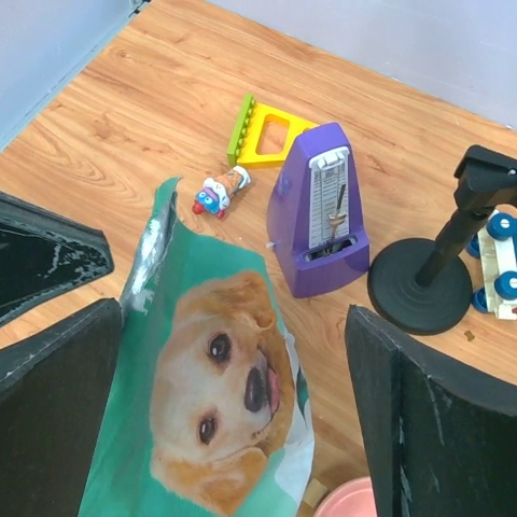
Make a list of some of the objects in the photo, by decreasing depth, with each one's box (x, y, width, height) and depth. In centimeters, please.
1. yellow plastic toy part: [227, 94, 90, 74]; 60.1 cm
2. small toy figurine: [192, 166, 59, 54]; 54.2 cm
3. purple metronome: [267, 123, 104, 175]; 44.6 cm

